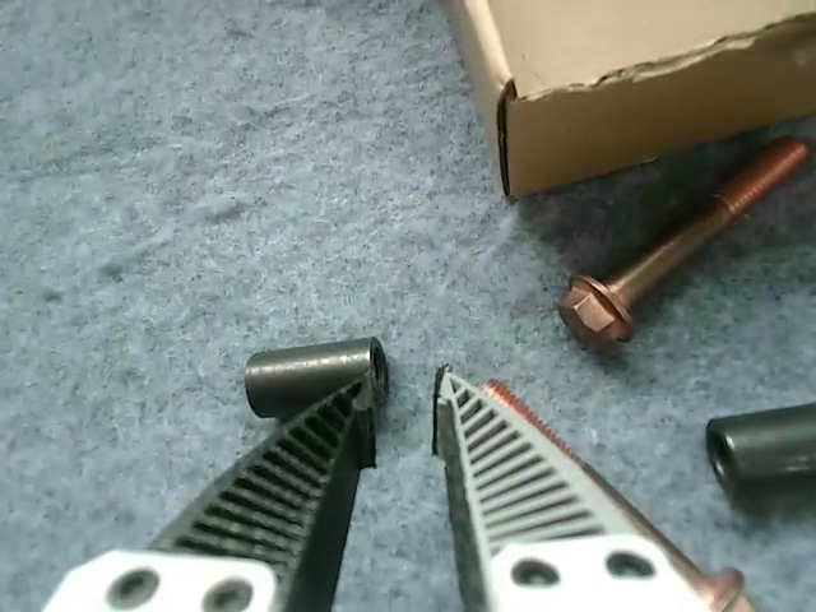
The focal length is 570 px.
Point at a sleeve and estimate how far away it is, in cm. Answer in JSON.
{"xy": [300, 372], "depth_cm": 14.5}
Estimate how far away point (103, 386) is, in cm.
17.4
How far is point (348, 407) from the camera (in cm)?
12.1
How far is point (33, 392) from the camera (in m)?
0.18
